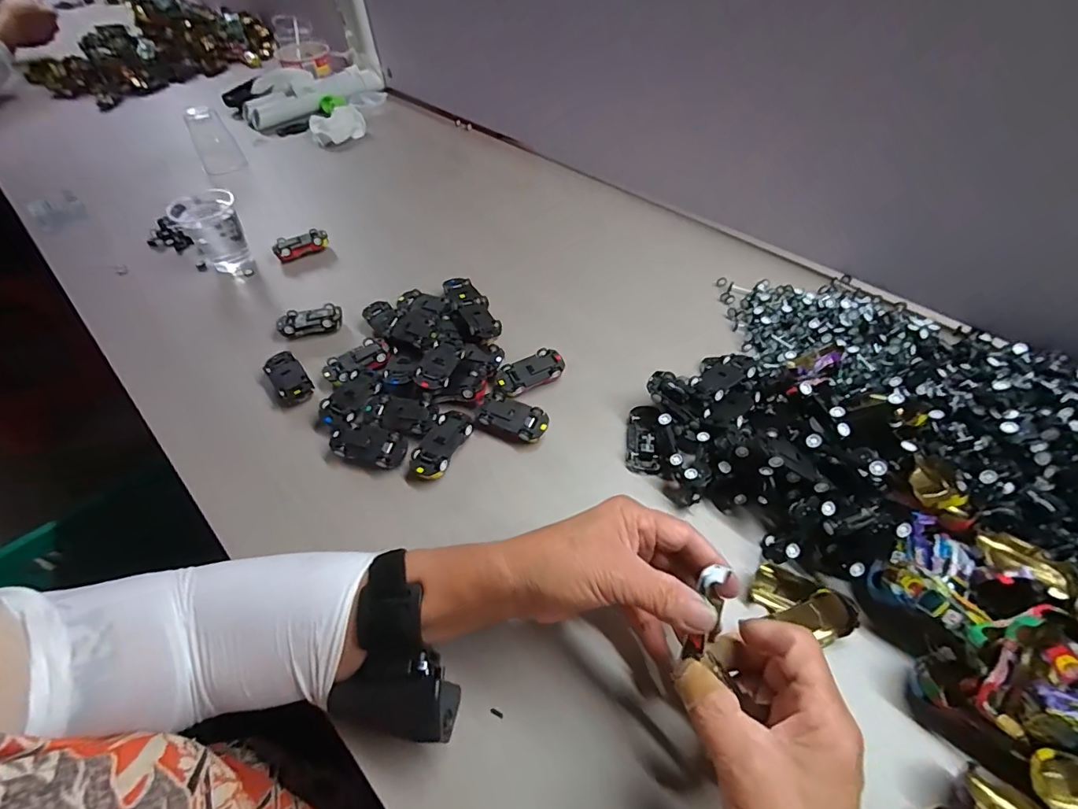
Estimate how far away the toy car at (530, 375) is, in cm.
45.7
